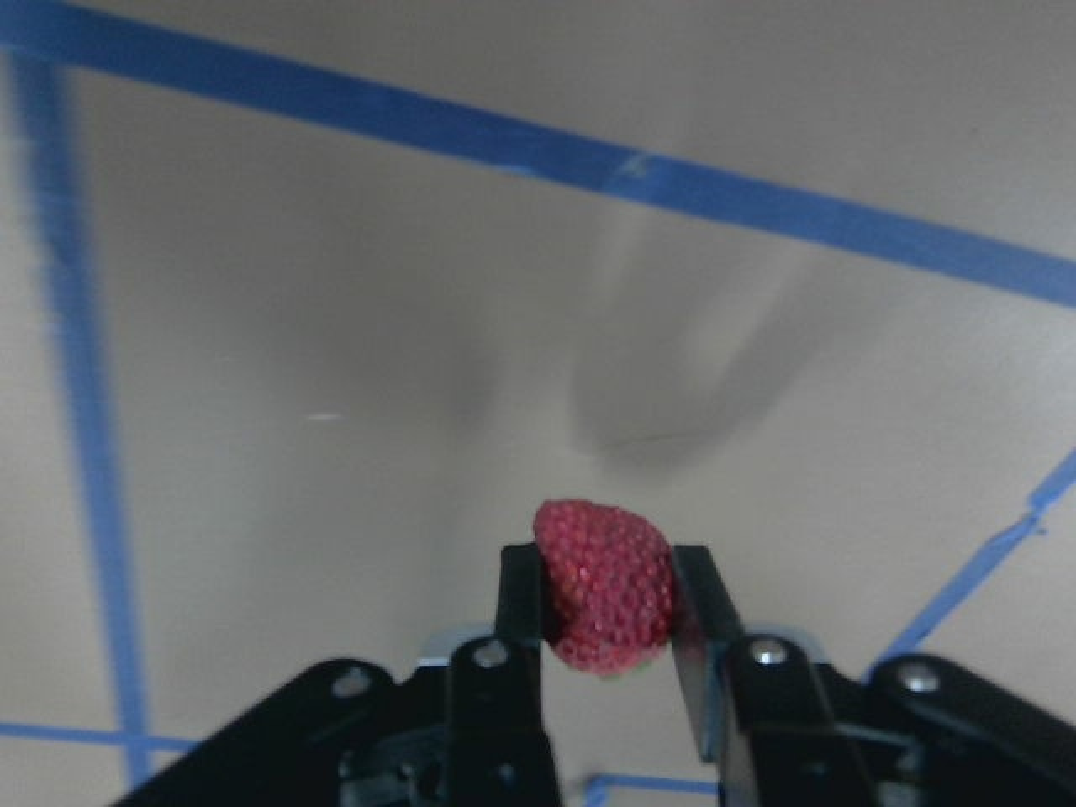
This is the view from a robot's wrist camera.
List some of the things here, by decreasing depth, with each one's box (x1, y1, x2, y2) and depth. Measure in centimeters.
- blue tape: [0, 723, 197, 753]; 24.0 cm
- blue tape: [876, 451, 1076, 664]; 21.1 cm
- blue tape: [12, 55, 151, 783]; 17.3 cm
- blue tape: [0, 0, 1076, 306]; 11.3 cm

